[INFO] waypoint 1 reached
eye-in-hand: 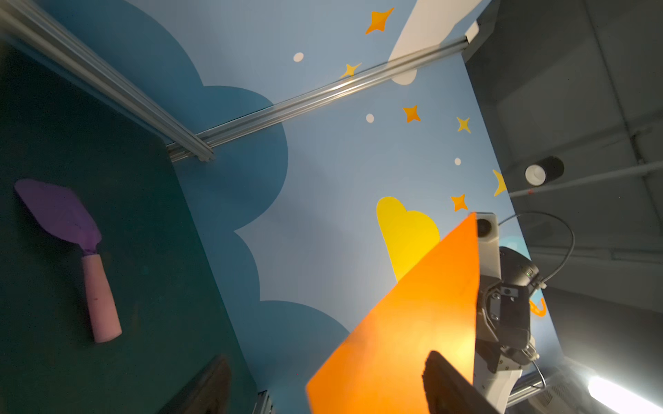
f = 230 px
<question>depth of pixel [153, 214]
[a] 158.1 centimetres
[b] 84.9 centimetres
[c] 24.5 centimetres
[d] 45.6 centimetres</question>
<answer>d</answer>
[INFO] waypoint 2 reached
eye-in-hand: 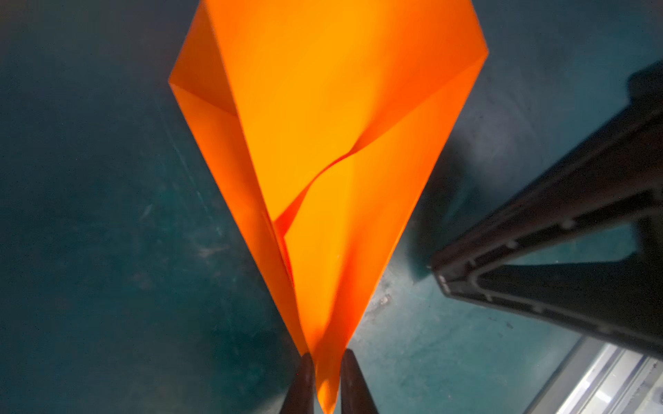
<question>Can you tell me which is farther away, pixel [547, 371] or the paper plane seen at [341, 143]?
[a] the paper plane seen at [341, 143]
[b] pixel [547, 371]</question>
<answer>b</answer>
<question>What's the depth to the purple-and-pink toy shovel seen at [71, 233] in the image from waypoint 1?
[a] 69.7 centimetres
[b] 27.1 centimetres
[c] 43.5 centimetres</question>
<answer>b</answer>
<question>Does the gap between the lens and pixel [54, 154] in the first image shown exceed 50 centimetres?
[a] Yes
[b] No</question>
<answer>b</answer>
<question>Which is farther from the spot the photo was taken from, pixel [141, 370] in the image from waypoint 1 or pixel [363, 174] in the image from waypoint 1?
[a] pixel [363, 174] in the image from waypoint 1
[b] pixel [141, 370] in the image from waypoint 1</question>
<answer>a</answer>
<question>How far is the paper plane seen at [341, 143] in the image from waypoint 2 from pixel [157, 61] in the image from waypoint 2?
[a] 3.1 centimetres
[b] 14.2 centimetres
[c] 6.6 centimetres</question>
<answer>c</answer>
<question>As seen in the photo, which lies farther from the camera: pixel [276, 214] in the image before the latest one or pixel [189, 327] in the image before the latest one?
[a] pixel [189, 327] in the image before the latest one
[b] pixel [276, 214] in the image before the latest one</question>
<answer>b</answer>
